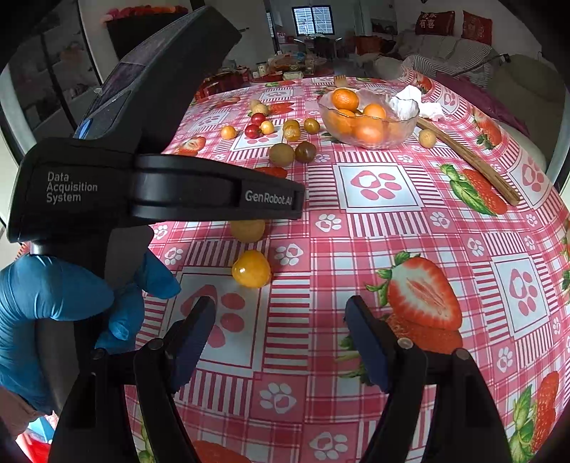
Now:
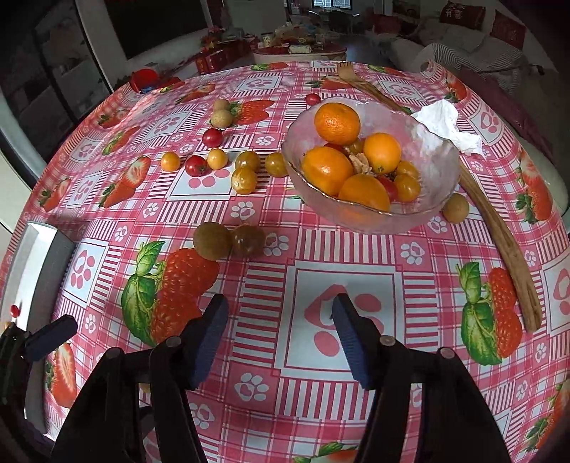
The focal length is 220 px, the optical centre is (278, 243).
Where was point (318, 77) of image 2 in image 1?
[321, 88]
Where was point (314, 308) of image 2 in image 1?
[355, 179]
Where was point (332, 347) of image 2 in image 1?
[373, 195]
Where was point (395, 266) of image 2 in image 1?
[397, 162]
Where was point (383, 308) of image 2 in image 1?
[396, 178]
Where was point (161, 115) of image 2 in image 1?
[199, 117]
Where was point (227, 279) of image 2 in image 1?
[295, 174]
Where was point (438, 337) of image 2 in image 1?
[438, 192]
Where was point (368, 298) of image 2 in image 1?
[385, 175]
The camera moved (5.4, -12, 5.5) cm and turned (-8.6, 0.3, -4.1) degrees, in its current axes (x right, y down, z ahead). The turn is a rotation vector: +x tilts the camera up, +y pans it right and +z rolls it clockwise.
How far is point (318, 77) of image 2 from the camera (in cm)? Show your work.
Same point in image 1: (321, 88)
Lens distortion: too large to triangulate
Estimated depth ≈ 30.3 cm
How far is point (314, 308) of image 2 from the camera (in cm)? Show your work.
Same point in image 1: (355, 179)
Lens distortion: small
Corrected for the turn = (355, 179) rotated by (8.6, -0.3, 4.1) degrees = (364, 148)
Parallax in y = 148 - 308 = -160 px
Pixels from centre = 148 - 243 = -95 px
Depth = (focal length × move down - pixels from centre × move ahead) / parallax = (220 × (-12) - (-95) × 5.5) / (-160) = (-2640 - (-522.5)) / (-160) = -2117.5 / (-160) = 13.2 cm
